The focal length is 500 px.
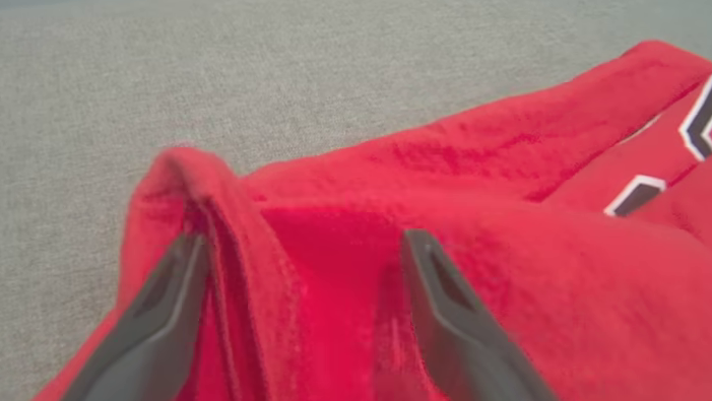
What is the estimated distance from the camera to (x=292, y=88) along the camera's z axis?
0.22 metres

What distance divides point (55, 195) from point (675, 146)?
219mm

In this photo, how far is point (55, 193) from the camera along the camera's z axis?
0.16m

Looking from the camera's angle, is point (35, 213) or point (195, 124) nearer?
point (35, 213)

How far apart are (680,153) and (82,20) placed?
0.26 m

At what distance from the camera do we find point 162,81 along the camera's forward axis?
20.7 cm

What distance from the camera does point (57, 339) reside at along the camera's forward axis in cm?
13.6

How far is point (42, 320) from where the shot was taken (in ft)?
0.45

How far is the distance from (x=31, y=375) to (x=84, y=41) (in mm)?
152

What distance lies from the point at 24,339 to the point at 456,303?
0.397 ft

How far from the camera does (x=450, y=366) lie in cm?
8.1

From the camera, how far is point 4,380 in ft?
0.42

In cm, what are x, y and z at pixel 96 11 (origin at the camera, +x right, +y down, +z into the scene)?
(-12.5, -9.1, 22.8)

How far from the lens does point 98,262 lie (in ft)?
0.50

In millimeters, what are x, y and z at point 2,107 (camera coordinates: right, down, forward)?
(-138, -36, 182)

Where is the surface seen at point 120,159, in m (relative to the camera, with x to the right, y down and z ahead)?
(-0.086, -0.015, 0.177)

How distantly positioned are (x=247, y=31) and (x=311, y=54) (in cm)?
3.4

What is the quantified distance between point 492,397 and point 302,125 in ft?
0.49

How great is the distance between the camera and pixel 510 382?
7.1 cm
